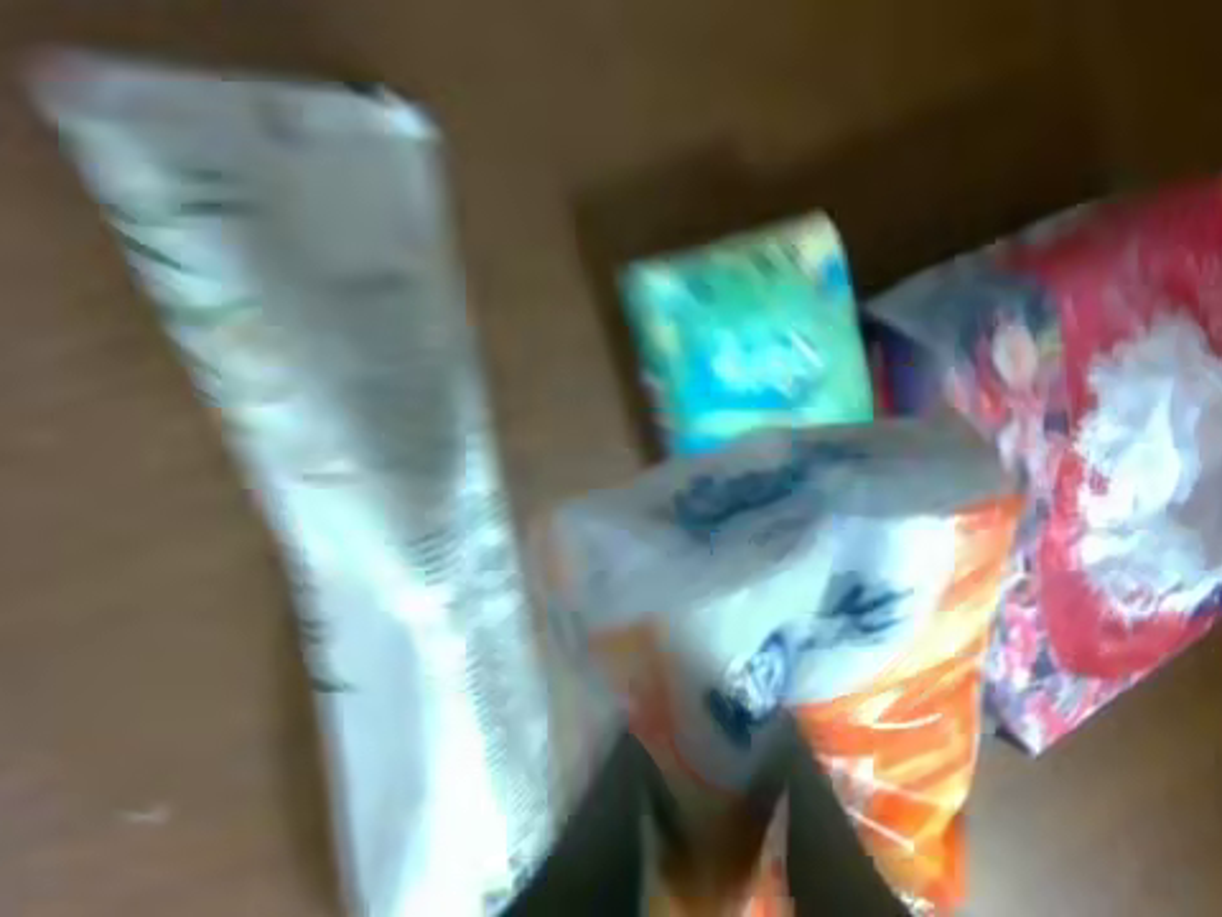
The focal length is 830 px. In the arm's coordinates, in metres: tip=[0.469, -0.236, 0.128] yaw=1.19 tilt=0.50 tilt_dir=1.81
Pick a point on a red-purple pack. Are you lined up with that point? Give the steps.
Red-purple pack: at (1129, 436)
Going straight down, the gripper lands at: (701, 758)
Error right in the image: about 0.140 m
Error up in the image: about 0.025 m
Image right, in the arm's axes = (cos(yaw), sin(yaw)) = (cos(1.19), sin(1.19)) = (0.372, 0.928)
Image up, in the arm's axes = (-sin(yaw), cos(yaw)) = (-0.928, 0.372)
Move = error right * image right + error up * image up = 0.140 * (0.372, 0.928) + 0.025 * (-0.928, 0.372) = (0.029, 0.139) m
Goal = tip + move = (0.469, -0.236) + (0.029, 0.139) = (0.498, -0.097) m
Length of the move = sqrt(0.029^2 + 0.139^2) = 0.142 m
Lined up (within 0.02 m)? 0.142 >= 0.02, so no
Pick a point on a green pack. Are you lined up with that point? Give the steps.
Green pack: at (749, 332)
Going straight down, the gripper lands at: (701, 758)
Error right in the image: about 0.054 m
Error up in the image: about 0.048 m
Image right, in the arm's axes = (cos(yaw), sin(yaw)) = (cos(1.19), sin(1.19)) = (0.372, 0.928)
Image up, in the arm's axes = (-sin(yaw), cos(yaw)) = (-0.928, 0.372)
Move = error right * image right + error up * image up = 0.054 * (0.372, 0.928) + 0.048 * (-0.928, 0.372) = (-0.024, 0.068) m
Goal = tip + move = (0.469, -0.236) + (-0.024, 0.068) = (0.445, -0.168) m
Length of the move = sqrt((-0.024)^2 + 0.068^2) = 0.072 m
Lined up (within 0.02 m)? 0.072 >= 0.02, so no
